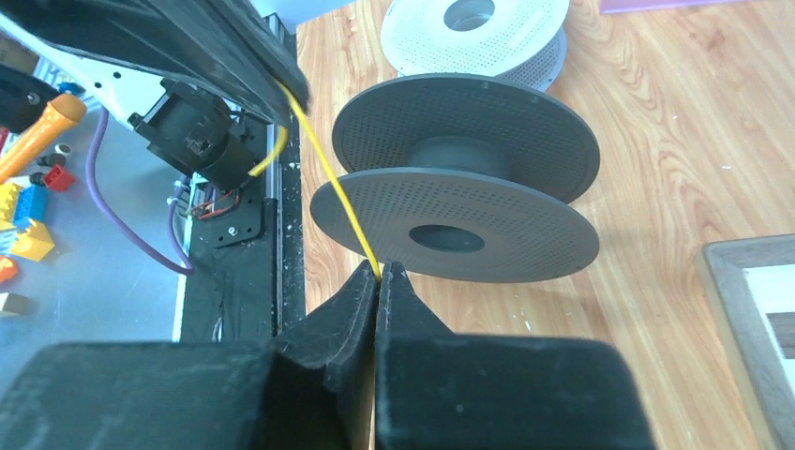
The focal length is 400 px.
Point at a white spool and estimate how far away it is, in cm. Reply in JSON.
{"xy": [495, 37], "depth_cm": 40.0}
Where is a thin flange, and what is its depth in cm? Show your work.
Location: (415, 108)
Endpoints: (340, 113), (598, 149)
Size in the image = √((598 − 340)² + (149 − 113)²) = 260 px
Physical size ≈ 17.1 cm
Depth = focal length × physical size / size in the image = 400 × 17.1 / 260 = 26.3 cm
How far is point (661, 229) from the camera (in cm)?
34.0
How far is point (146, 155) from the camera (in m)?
0.607
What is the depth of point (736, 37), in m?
0.389
